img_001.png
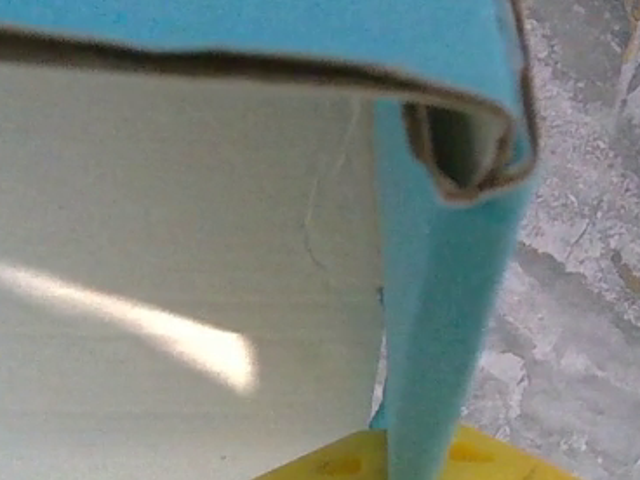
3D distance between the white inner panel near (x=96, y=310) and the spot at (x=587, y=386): 0.121 meters.
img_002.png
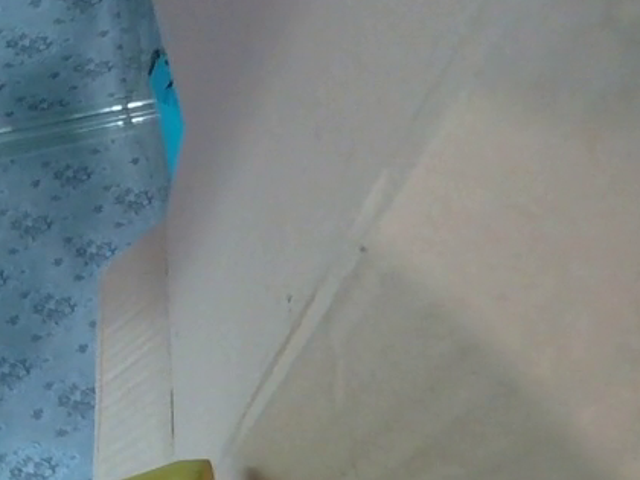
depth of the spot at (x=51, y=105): 0.773 meters.
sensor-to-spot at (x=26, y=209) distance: 0.753 meters.
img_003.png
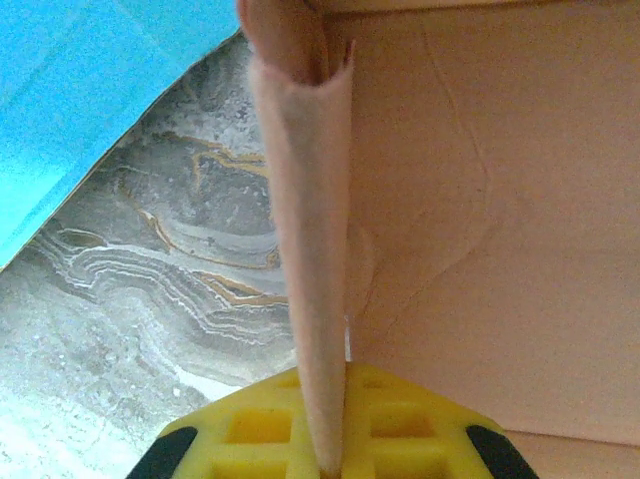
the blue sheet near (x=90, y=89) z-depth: 0.098 meters.
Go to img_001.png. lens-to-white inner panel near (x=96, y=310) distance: 0.110 meters.
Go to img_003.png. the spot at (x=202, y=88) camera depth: 0.114 meters.
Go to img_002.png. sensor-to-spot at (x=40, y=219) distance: 0.752 meters.
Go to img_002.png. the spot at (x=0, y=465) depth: 0.626 meters.
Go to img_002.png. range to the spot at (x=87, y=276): 0.735 meters.
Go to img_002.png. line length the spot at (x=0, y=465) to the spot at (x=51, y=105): 0.443 meters.
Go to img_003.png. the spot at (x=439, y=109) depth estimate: 0.104 meters.
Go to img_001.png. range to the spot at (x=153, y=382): 0.120 meters.
